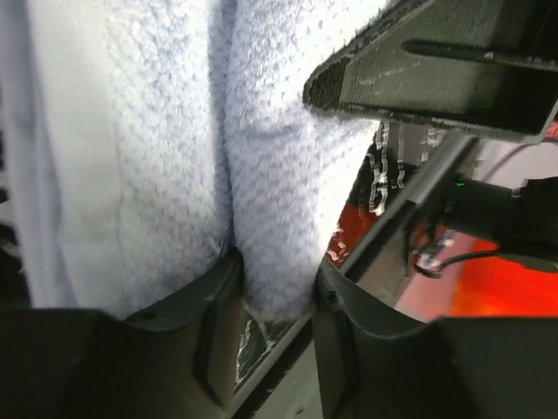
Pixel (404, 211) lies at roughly thirty-three centimetres from the camera.
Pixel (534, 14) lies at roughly ten centimetres from the camera.
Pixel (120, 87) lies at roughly ten centimetres from the camera.
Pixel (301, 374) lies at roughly twenty-six centimetres from the camera.
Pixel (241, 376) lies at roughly twenty centimetres from the camera.
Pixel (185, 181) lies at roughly eleven centimetres from the camera.
